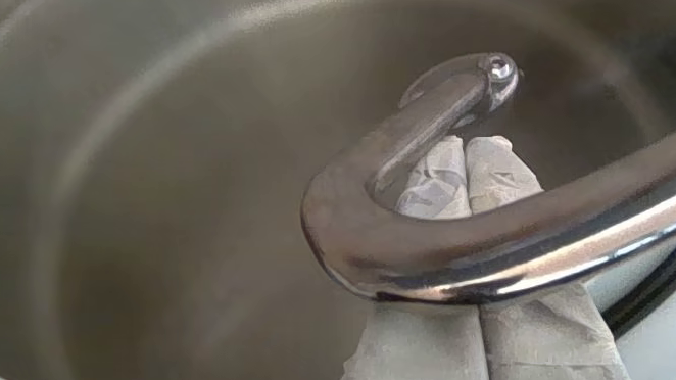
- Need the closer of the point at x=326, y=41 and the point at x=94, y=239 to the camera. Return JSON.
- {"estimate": "point at x=94, y=239"}
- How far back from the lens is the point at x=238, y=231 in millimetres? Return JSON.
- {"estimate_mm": 346}
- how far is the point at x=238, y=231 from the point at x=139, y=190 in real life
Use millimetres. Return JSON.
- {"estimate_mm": 54}
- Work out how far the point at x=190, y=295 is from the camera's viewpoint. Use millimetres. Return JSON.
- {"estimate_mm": 324}
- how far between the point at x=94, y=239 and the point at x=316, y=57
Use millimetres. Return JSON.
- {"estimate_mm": 153}
